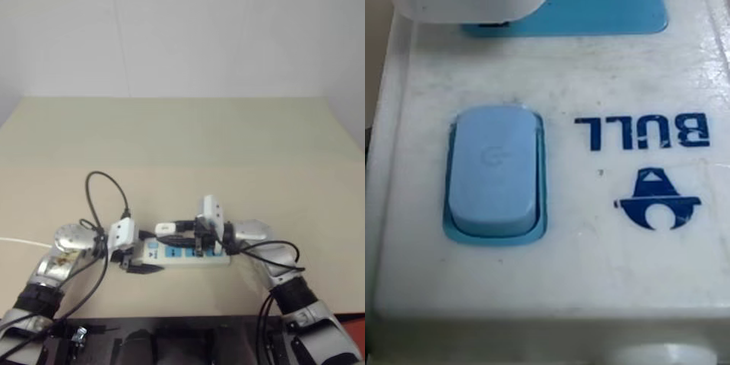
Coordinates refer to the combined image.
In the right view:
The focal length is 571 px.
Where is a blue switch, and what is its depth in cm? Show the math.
Location: (496, 174)
Edge pixels: (495, 105), (495, 244)
Span in the image = 244 - 105 = 139 px
Actual span: about 1.9 cm
Depth = focal length * actual span / span in the image = 571 * 1.9 / 139 = 7.8 cm
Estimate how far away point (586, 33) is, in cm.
8.9
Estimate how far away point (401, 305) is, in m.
0.065
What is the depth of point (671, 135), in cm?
7.8
